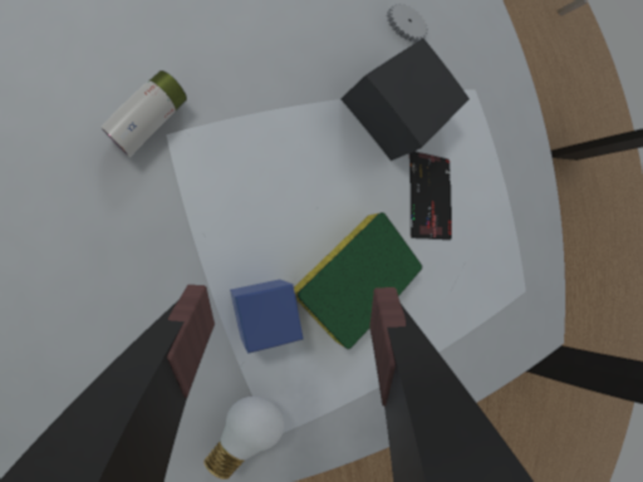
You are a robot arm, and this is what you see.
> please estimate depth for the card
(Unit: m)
0.308 meters
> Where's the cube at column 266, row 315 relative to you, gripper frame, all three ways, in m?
0.026 meters left, then 0.075 meters down, then 0.085 meters forward
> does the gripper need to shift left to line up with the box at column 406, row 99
no
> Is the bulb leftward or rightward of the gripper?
left
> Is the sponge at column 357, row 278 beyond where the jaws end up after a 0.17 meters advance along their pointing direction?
no
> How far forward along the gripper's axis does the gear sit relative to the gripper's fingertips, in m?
0.300 meters
